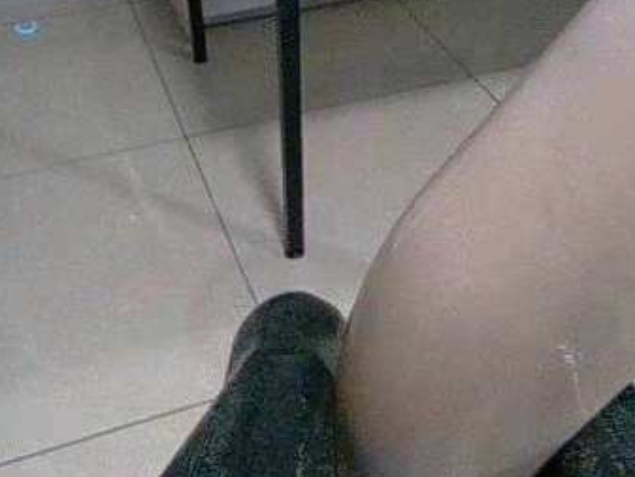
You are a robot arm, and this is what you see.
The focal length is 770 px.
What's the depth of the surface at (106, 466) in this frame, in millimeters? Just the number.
793
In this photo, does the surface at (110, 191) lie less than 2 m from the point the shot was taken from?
yep
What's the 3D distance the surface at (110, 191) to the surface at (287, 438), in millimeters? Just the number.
1075
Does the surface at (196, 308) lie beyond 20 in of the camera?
yep
